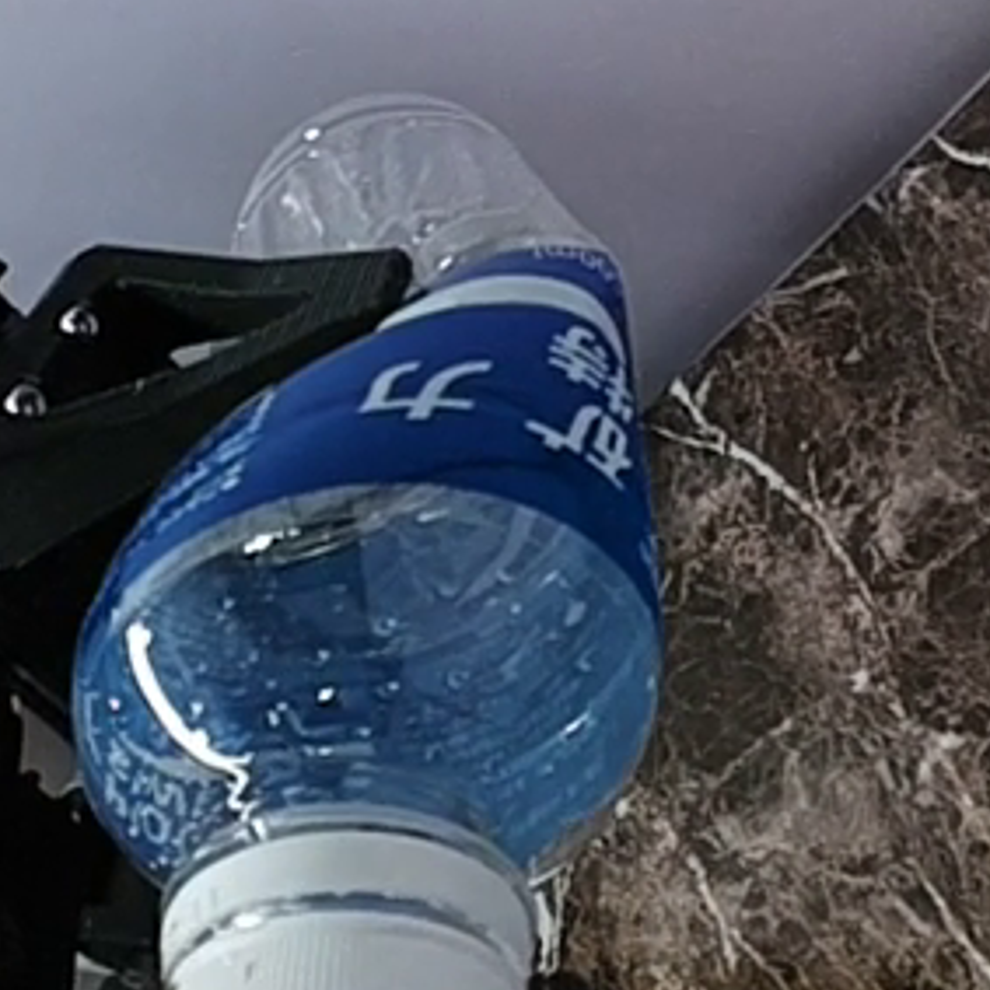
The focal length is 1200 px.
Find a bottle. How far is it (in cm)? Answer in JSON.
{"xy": [365, 662], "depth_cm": 10.8}
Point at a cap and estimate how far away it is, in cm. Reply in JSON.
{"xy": [344, 963], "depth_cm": 8.1}
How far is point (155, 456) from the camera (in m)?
0.177
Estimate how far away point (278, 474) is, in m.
0.117
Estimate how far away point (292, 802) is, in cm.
9.6
